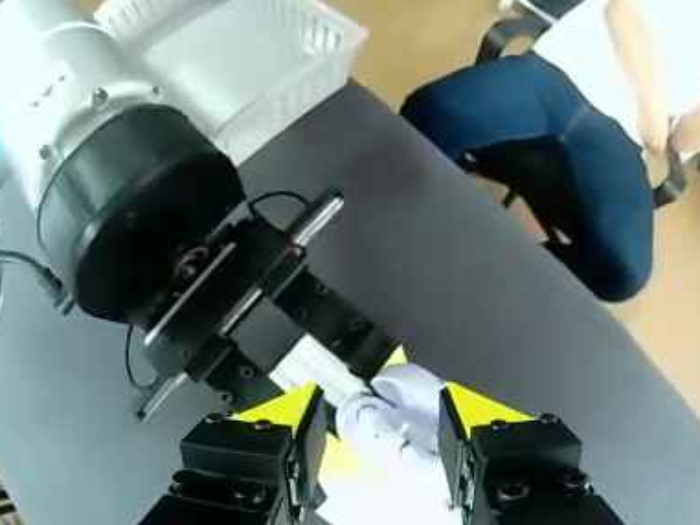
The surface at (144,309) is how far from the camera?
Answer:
approx. 12.9 cm
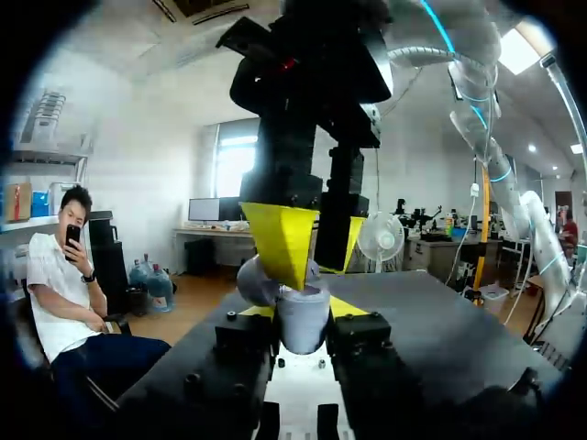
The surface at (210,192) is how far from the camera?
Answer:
approx. 295.4 cm
